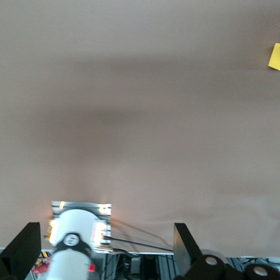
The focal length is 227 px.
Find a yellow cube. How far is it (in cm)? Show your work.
Location: (276, 57)
Endpoints: (278, 42), (278, 70)
Apparent span = 70 - 42 = 28 px
Physical span ~ 5.9 cm
Distance = focal length * physical span / apparent span = 227 * 5.9 / 28 = 47.8 cm
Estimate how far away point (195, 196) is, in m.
0.735
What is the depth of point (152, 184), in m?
0.710
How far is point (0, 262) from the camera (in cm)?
10.4
